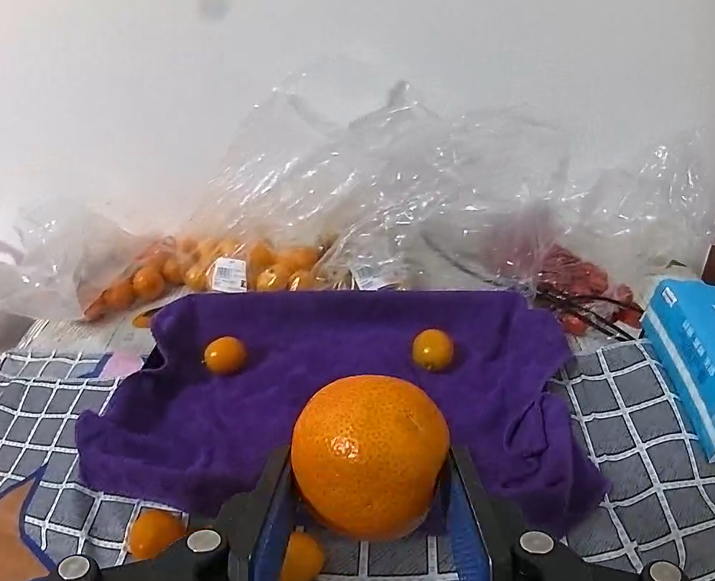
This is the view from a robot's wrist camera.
(1) Depth of the purple towel at (314, 348) from the viewer? No need to be exact.
Solution: Maybe 39 cm.
(2) Depth of the plain white wall at (362, 36) from the viewer? No need to be exact.
Solution: Maybe 42 cm.
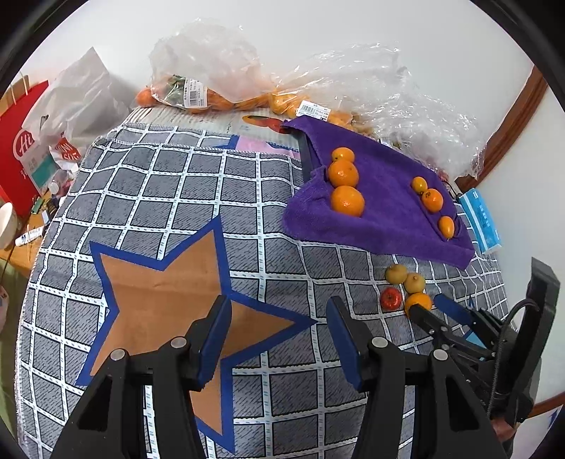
(3) Depth of the purple towel at (385, 198) from the viewer? No need to be exact.
Solution: Maybe 29 cm.
(4) Depth of pixel (409, 199) from the viewer? No need to be exact.
Solution: Maybe 32 cm.
